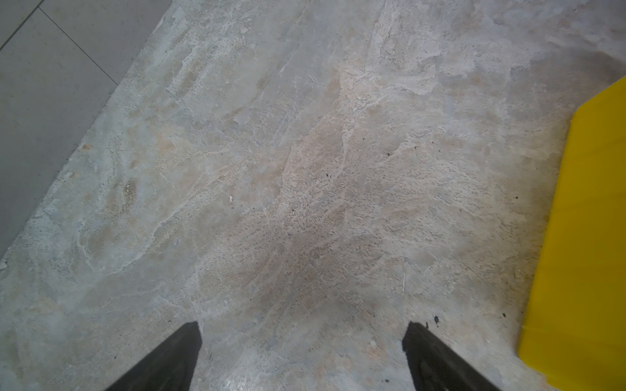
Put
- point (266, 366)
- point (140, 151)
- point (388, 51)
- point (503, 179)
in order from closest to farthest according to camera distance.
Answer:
point (266, 366)
point (503, 179)
point (140, 151)
point (388, 51)

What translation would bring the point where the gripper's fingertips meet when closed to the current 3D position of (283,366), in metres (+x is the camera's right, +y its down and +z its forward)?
(-0.015, 0.058, 0.061)

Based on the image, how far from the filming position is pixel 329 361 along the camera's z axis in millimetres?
155

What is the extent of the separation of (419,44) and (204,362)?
33.7cm

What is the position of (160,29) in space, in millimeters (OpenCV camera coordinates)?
(-169, -188, 254)

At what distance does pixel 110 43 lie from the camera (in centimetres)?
25.7

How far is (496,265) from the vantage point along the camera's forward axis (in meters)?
0.168

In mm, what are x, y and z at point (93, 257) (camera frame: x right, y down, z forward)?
(-178, 43, 182)

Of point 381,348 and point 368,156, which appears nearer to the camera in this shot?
point 381,348

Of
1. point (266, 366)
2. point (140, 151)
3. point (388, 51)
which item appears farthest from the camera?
point (388, 51)

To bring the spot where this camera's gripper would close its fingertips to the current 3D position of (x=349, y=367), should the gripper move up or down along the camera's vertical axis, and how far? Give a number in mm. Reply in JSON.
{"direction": "down", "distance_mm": 57}

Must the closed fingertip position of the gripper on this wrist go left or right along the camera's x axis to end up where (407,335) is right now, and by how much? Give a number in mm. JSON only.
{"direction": "right", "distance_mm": 45}

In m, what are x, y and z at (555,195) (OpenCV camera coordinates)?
(0.203, -0.005, 0.177)

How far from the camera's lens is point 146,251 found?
0.182 meters

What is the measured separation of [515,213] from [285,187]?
7.53 inches

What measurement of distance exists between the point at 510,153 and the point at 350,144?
141 mm

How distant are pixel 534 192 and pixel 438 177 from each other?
0.255 ft

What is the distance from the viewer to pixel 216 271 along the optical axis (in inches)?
6.90

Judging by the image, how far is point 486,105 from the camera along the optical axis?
0.208 meters

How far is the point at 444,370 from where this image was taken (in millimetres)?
71

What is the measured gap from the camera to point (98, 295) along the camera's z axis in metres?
0.174

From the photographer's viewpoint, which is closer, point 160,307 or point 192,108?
point 160,307

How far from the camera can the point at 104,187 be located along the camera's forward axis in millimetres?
200

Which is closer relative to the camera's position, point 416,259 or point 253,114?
point 416,259

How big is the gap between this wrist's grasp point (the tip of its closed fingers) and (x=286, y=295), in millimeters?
78

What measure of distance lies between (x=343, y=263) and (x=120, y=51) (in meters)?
0.351

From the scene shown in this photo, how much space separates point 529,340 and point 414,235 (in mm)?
93
